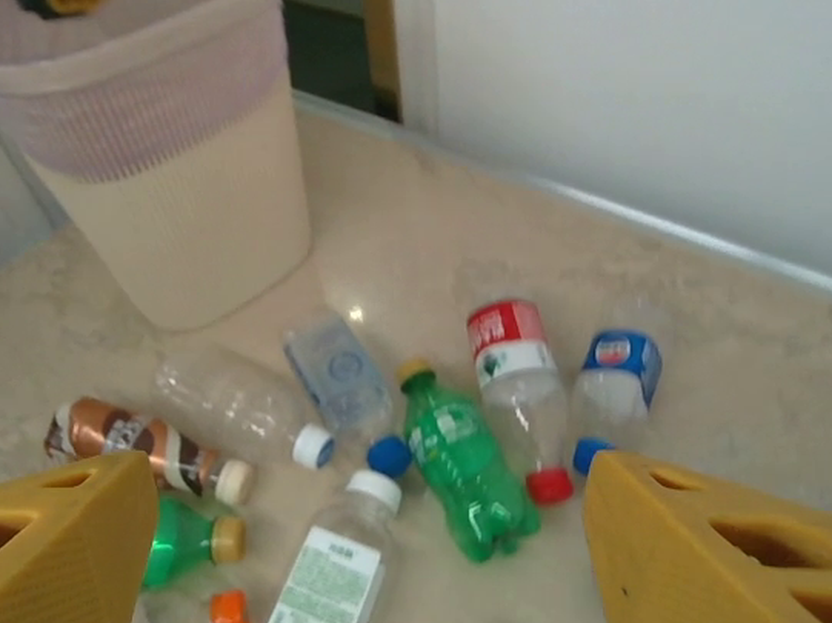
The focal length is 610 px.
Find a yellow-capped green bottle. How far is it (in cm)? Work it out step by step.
Location: (489, 511)
Opposite edges: (413, 361), (509, 553)
Size in the image = √((509 - 413)² + (553 - 361)²) = 215 px
Actual size ≈ 15.6 cm
Distance from the camera = focal length · actual size / size in the image = 610 · 15.6 / 215 = 44.3 cm
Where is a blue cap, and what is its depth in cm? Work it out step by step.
Location: (391, 457)
Opposite edges: (375, 472), (403, 443)
Size in the image = √((403 - 375)² + (472 - 443)²) = 40 px
Actual size ≈ 2.9 cm
Distance from the camera = focal length · actual size / size in the image = 610 · 2.9 / 40 = 44.2 cm
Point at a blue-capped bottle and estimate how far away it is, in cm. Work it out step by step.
Location: (617, 383)
Opposite edges: (579, 375), (652, 398)
Size in the image = √((652 - 579)² + (398 - 375)²) = 77 px
Actual size ≈ 5.6 cm
Distance from the camera = focal length · actual size / size in the image = 610 · 5.6 / 77 = 44.4 cm
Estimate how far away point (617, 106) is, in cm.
67.9
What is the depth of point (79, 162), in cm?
44.7
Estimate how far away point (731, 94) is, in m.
0.59
